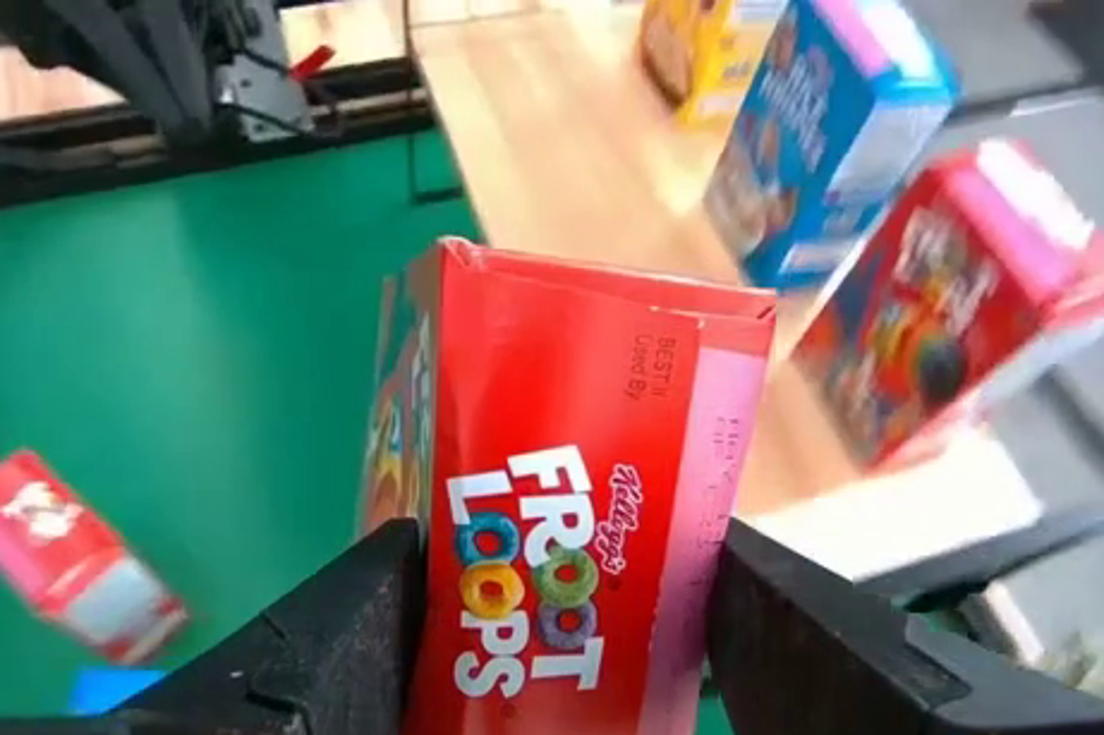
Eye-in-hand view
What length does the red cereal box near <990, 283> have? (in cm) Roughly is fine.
12 cm
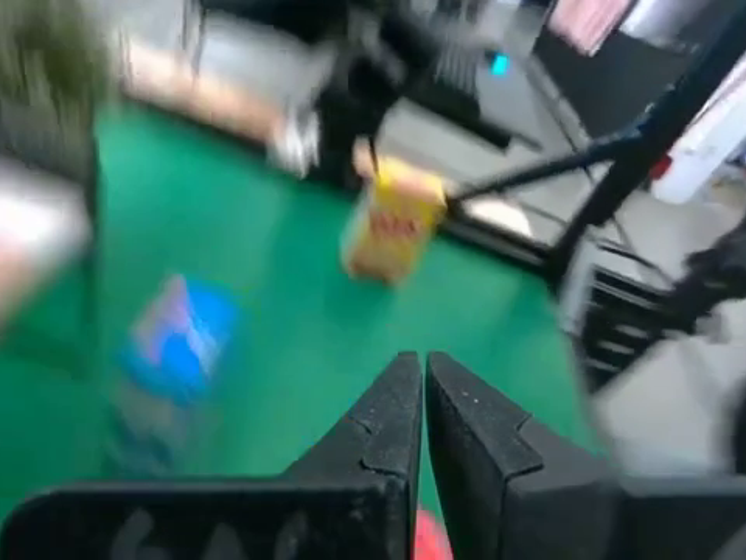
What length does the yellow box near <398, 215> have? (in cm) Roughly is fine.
13 cm
